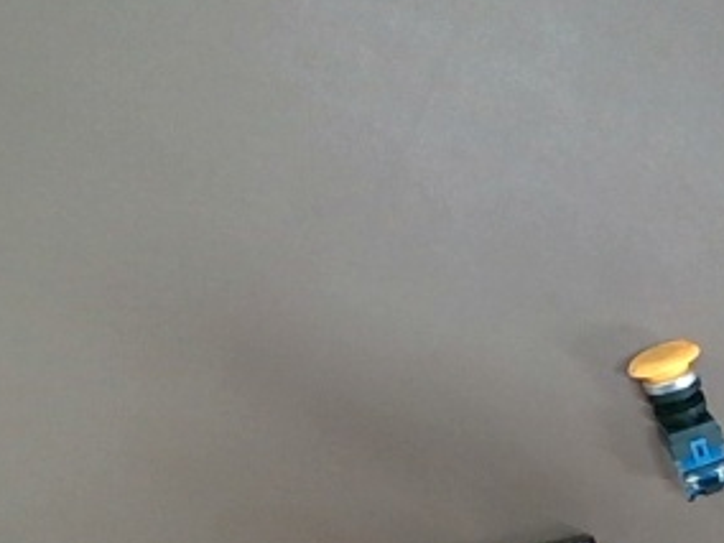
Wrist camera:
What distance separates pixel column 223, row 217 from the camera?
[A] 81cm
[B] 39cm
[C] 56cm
[C] 56cm
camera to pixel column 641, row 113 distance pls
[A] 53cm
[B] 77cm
[A] 53cm
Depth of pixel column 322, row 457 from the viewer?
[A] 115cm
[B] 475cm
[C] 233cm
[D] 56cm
[D] 56cm
